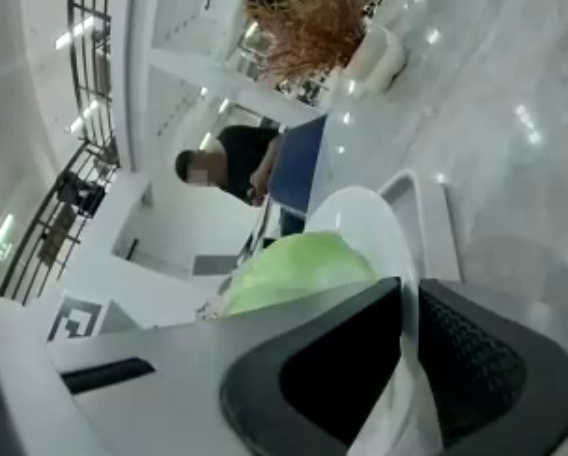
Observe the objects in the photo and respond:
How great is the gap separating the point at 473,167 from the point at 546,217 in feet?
0.275

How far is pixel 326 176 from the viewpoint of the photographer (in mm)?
616

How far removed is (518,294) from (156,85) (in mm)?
4400

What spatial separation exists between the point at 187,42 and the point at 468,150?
4767 mm

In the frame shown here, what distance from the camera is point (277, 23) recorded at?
0.331m

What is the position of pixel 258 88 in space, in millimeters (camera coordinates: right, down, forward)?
(-357, -1475, 3003)

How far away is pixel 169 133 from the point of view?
5.343 m

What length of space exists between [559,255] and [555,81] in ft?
0.410

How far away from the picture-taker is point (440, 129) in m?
0.247

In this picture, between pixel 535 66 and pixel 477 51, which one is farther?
pixel 477 51

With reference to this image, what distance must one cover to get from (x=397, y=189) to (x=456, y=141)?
0.246 ft

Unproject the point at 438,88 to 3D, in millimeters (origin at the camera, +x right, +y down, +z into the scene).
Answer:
(169, -157, 264)

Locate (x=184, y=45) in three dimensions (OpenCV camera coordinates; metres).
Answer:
(-1.648, -2.460, 3.813)

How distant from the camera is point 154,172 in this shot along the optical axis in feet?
17.467

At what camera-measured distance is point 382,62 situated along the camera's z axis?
14.09 inches

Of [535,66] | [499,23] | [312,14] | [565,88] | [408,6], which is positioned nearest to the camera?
[565,88]

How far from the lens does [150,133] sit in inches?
174.92

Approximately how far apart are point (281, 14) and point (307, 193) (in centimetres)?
51.0

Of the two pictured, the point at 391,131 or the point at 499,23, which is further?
the point at 391,131

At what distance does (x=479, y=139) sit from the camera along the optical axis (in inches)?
7.39

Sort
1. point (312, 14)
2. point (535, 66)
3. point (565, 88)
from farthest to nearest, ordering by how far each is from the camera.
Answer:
point (312, 14)
point (535, 66)
point (565, 88)

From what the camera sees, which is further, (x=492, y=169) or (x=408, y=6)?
(x=408, y=6)

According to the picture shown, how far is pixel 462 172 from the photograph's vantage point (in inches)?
7.99
